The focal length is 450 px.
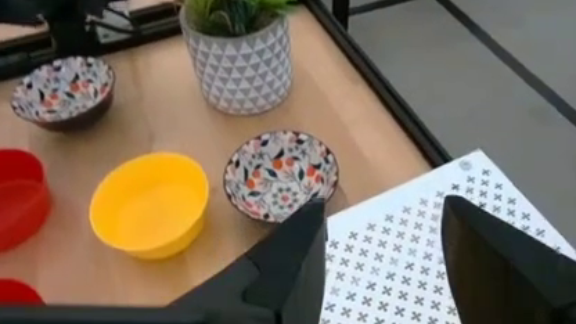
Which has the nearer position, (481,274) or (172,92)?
(481,274)

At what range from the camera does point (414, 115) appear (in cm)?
56.5

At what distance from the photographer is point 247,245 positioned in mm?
489

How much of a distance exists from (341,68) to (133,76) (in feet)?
0.99

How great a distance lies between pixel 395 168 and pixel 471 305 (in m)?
0.46

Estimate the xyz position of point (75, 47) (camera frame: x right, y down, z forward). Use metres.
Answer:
(-0.308, -0.168, 0.681)

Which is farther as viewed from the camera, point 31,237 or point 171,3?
point 171,3

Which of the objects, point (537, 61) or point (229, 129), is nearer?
point (229, 129)

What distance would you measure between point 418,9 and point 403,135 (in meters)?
1.83

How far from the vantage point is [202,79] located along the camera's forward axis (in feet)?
1.90

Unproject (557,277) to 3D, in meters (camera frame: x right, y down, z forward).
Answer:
(0.040, 0.017, 0.063)

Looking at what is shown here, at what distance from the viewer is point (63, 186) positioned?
0.56 m

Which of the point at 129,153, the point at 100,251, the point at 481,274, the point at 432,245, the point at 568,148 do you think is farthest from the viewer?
the point at 568,148

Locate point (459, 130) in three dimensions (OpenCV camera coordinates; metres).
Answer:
(0.658, -0.119, 1.653)

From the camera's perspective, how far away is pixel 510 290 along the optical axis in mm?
69

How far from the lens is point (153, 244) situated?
0.45 m

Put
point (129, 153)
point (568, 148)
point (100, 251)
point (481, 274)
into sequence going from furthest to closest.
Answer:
point (568, 148) → point (129, 153) → point (100, 251) → point (481, 274)

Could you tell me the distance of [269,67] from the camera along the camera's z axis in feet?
1.81

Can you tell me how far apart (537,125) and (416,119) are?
4.445ft

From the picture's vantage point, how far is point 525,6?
213.8cm

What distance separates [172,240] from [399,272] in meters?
0.23

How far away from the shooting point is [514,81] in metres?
1.80

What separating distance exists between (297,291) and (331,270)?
257 millimetres
